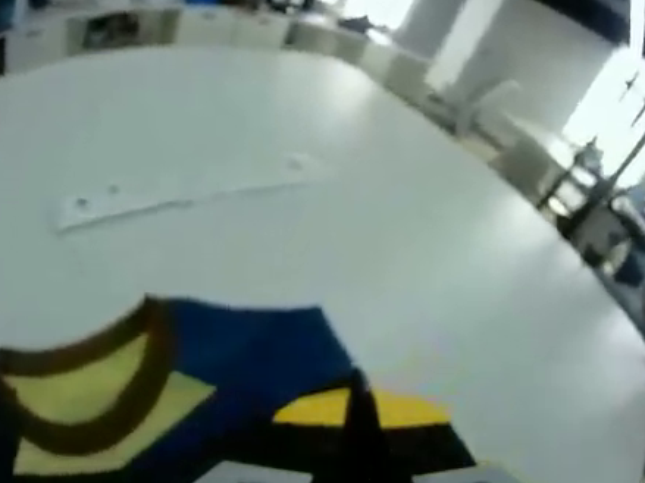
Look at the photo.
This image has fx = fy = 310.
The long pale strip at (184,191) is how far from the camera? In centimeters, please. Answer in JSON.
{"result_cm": 27.1}
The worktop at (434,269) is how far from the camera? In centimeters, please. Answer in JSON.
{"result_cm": 30.1}
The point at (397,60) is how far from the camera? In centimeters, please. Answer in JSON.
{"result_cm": 276.7}
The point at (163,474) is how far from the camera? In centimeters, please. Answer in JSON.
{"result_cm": 11.2}
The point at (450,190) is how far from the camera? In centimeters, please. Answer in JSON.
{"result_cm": 45.0}
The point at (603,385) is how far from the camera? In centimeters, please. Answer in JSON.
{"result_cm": 24.6}
